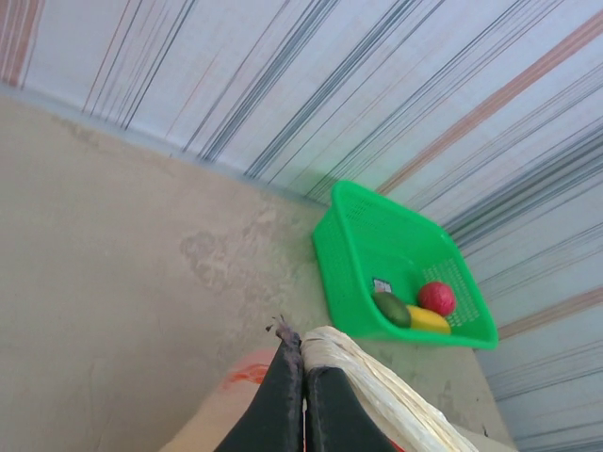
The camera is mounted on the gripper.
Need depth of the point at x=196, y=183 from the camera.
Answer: Roughly 20.2 inches.
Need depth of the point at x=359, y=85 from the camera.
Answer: Roughly 21.0 inches.
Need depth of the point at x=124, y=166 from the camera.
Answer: Roughly 17.7 inches.
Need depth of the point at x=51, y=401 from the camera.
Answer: Roughly 10.9 inches.
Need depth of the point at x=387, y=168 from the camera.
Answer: Roughly 27.5 inches.
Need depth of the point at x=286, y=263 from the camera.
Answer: Roughly 21.5 inches.
